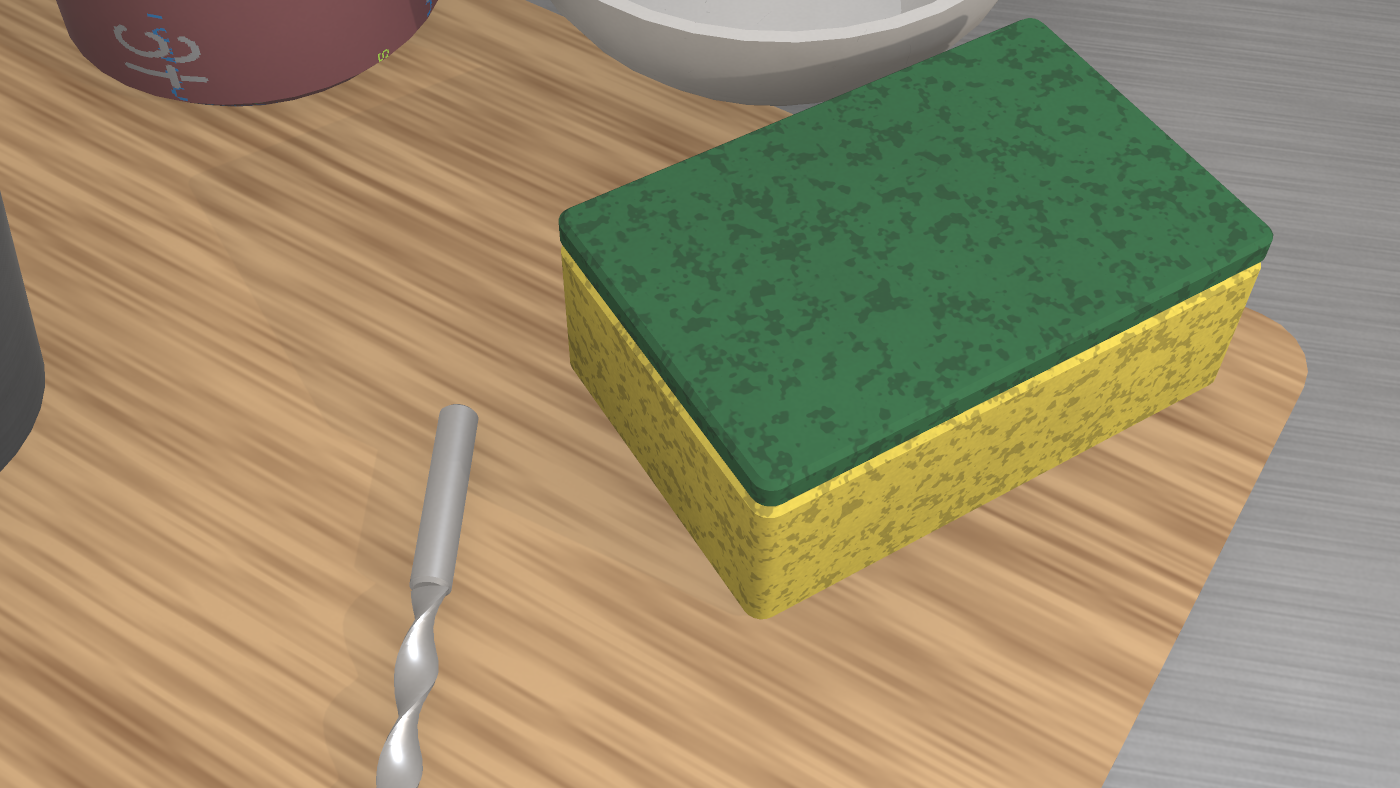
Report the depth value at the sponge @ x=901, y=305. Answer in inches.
10.1 inches
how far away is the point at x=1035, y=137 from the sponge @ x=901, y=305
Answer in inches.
1.8 inches
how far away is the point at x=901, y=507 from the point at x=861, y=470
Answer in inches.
0.7 inches
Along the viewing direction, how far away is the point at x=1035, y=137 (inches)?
11.0 inches
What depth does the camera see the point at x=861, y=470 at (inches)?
9.7 inches
